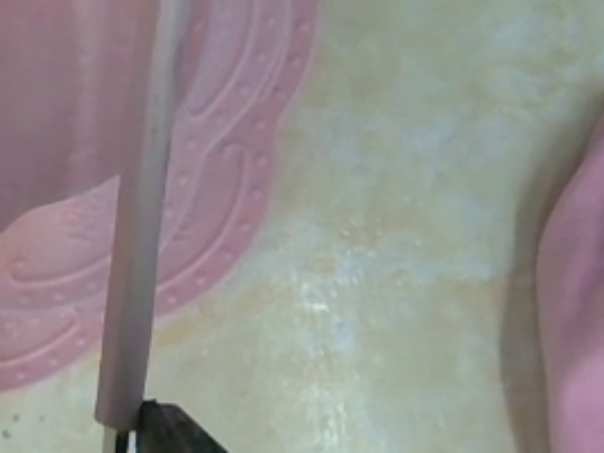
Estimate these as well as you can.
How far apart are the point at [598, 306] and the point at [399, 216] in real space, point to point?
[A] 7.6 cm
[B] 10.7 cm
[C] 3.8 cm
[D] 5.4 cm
[A]
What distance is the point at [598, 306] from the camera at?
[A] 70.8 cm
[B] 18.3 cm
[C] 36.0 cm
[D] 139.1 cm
[C]
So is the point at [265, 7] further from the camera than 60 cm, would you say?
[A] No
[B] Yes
[A]
